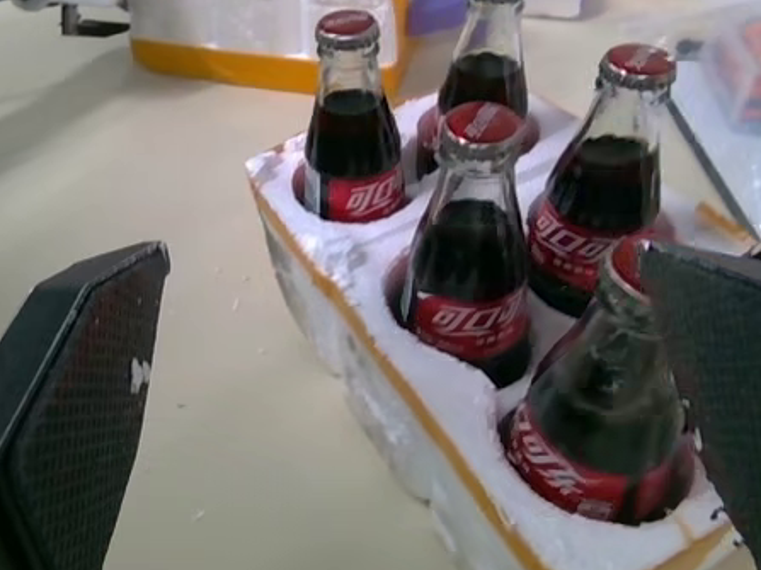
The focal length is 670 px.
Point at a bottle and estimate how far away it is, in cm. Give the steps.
Location: (603, 194)
Endpoints: (550, 304), (668, 57)
Size in pixels = √((668 − 550)² + (304 − 57)²) = 274 px
Actual size ≈ 10.3 cm
Distance = focal length × actual size / size in pixels = 670 × 10.3 / 274 = 25.2 cm
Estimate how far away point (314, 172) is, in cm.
29.6
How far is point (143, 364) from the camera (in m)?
0.090
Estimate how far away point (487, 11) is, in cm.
31.5
